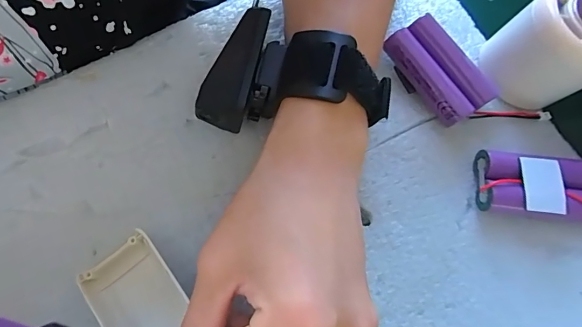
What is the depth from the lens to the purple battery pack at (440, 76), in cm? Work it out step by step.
Edge pixels: (397, 30), (472, 114)
Real size across the view ~ 6.9 cm
Apparent size = sqrt((472 - 397)**2 + (114 - 30)**2) = 113 px
Focal length ~ 400 px
Depth = focal length * real size / apparent size = 400 * 6.9 / 113 = 24.4 cm
